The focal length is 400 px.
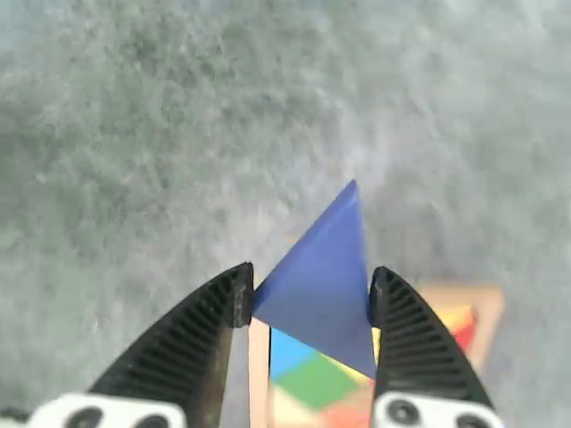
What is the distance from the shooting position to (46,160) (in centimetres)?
16.7

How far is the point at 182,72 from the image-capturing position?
0.500ft

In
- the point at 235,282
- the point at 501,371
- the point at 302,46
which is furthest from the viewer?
the point at 501,371

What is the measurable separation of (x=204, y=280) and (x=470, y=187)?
0.425 feet

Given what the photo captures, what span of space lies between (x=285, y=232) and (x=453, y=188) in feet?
0.250

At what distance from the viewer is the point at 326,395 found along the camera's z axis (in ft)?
0.713

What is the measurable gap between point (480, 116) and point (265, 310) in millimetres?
115

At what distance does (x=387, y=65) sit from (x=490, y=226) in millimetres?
88

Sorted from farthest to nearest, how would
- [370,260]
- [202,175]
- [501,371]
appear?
[501,371], [370,260], [202,175]

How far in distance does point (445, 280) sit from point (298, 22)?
13.5 cm

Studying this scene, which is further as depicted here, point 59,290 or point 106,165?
point 59,290

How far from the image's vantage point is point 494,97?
6.25 inches

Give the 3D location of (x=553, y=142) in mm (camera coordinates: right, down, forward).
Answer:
(107, -30, 167)

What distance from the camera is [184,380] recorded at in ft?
0.268

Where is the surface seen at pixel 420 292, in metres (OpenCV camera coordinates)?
(0.059, 0.037, 0.189)

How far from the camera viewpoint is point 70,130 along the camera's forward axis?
16.2 centimetres

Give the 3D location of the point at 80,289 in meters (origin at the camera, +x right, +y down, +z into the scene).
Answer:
(-0.104, 0.036, 0.196)

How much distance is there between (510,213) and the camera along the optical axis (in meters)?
0.182

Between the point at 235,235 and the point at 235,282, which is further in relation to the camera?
the point at 235,235

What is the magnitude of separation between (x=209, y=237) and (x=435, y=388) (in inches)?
4.98

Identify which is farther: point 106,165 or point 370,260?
point 370,260

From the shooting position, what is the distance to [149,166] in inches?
6.65

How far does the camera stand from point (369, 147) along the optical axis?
0.167m
